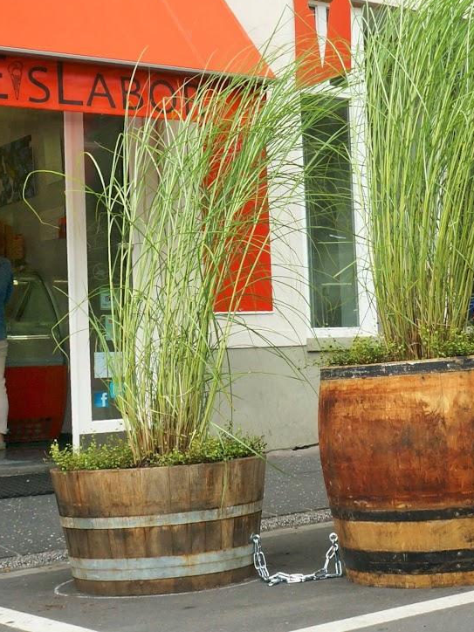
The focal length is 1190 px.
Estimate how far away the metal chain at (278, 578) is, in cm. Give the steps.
Edge pixels: (253, 561), (340, 555)
Real size ≈ 33.8 cm
Size in pixels = sqrt((340 - 253)^2 + (561 - 555)^2) = 87 px
Distance from the camera = focal length * real size / size in pixels = 1190 * 33.8 / 87 = 462.3 cm
